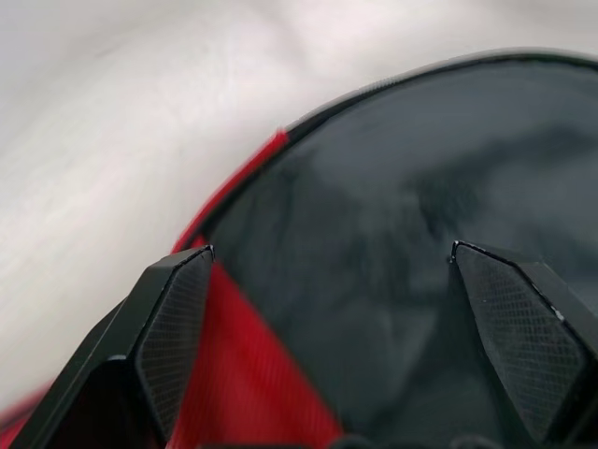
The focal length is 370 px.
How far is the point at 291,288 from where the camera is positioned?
102 mm

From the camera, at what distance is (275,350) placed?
0.289 ft

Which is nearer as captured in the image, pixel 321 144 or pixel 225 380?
pixel 225 380

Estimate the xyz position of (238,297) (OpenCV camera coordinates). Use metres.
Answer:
(-0.015, 0.019, 0.098)

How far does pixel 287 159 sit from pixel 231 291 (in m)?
0.05

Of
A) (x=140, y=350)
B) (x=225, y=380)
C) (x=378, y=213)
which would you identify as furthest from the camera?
(x=378, y=213)

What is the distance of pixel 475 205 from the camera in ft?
0.37

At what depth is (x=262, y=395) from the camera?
8.3 centimetres

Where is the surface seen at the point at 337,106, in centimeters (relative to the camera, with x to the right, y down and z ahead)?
(1.6, -4.4, 13.4)

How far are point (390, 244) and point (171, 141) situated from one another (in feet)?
0.33

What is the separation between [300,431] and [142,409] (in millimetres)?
34

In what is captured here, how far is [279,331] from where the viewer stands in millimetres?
95

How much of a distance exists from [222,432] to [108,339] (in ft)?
0.12

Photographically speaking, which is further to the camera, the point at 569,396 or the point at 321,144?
the point at 321,144

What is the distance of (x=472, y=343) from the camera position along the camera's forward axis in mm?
94

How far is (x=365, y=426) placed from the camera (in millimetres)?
83

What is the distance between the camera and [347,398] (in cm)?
8.7

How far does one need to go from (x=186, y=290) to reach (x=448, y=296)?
7.0cm

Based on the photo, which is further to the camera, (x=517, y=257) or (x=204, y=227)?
(x=204, y=227)

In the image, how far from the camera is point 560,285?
70mm

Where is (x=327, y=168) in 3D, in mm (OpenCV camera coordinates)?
(11, -18, 120)

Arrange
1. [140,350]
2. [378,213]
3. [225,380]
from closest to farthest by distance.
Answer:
1. [140,350]
2. [225,380]
3. [378,213]
